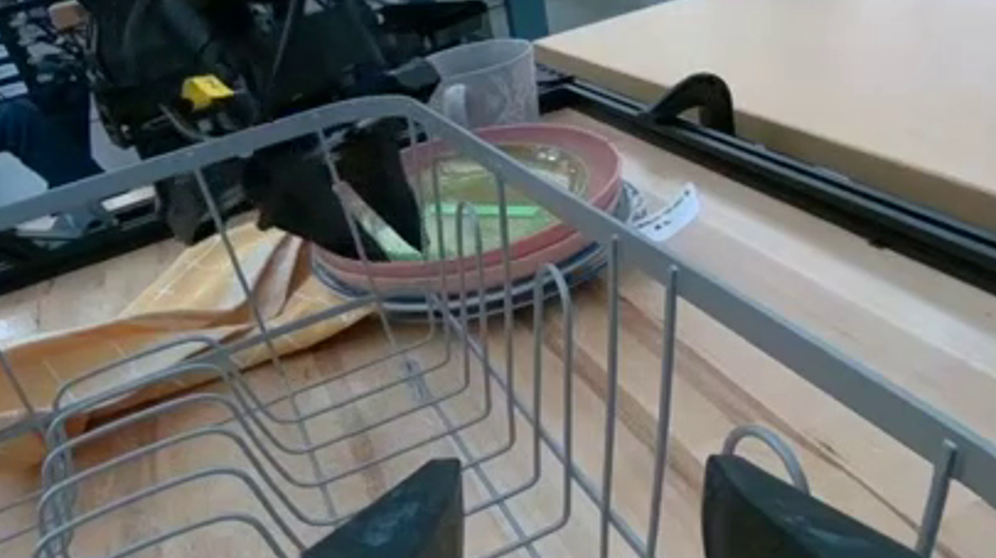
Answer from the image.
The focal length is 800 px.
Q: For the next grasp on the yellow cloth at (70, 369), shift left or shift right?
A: left
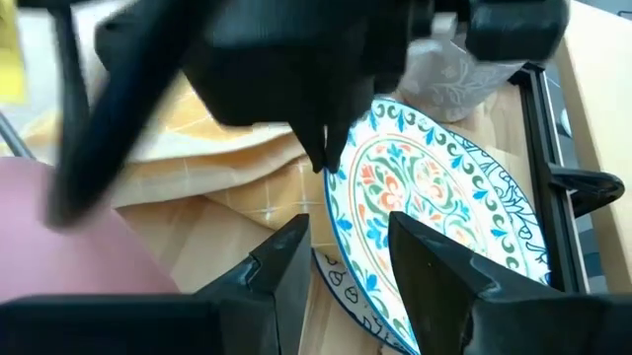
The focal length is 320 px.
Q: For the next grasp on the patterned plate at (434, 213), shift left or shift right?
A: right
